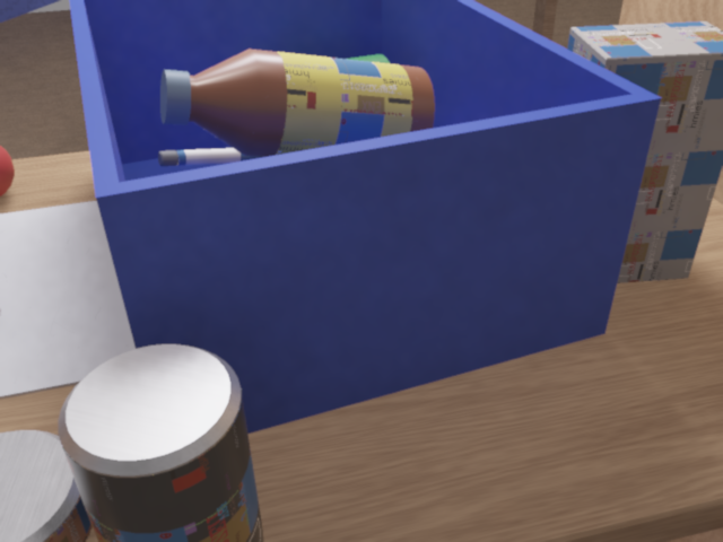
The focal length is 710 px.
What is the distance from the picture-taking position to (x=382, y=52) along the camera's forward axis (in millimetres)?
740

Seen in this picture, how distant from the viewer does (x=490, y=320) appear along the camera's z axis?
442mm

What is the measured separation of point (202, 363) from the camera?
0.310 meters

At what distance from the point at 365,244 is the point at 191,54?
1.282ft

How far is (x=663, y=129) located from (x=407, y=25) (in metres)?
0.288

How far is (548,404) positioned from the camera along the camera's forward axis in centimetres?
43.7

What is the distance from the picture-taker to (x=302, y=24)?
696 mm

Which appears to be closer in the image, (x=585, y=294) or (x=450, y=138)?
(x=450, y=138)

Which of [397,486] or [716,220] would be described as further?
[716,220]

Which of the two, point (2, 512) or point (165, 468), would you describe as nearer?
point (165, 468)

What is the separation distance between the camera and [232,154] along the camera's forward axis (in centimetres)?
57.6

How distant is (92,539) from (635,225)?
1.316ft

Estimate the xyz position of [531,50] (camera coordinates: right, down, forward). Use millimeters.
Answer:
(115, -150, 483)

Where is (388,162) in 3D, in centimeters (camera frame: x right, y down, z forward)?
(1.3, -5.4, 35.3)

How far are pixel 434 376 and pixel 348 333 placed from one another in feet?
0.254

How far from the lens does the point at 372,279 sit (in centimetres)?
39.0

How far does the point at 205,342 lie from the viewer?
1.225 ft

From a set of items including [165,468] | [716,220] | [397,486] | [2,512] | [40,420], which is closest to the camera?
[165,468]

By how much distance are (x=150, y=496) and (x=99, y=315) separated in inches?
10.51

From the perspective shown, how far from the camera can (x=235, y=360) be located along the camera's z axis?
0.387m

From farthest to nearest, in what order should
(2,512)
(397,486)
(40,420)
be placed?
(40,420), (397,486), (2,512)

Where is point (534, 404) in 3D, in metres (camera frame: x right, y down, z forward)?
(0.107, 0.082, 0.437)

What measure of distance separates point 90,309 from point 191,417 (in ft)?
0.880
